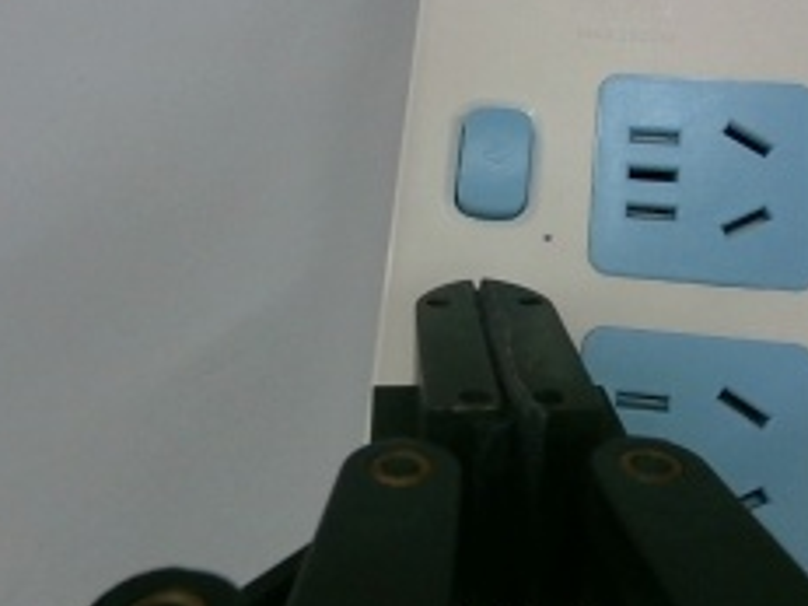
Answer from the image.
How far does the blue rocker switch extend at its longest?
Options: 0.9 cm | 1.9 cm
-> 1.9 cm
Any idea how wide the blue rocker switch is?
-> 1.1 cm
distance camera the power strip
Options: 1.6 cm | 6.3 cm | 12.4 cm | 3.2 cm
-> 12.4 cm
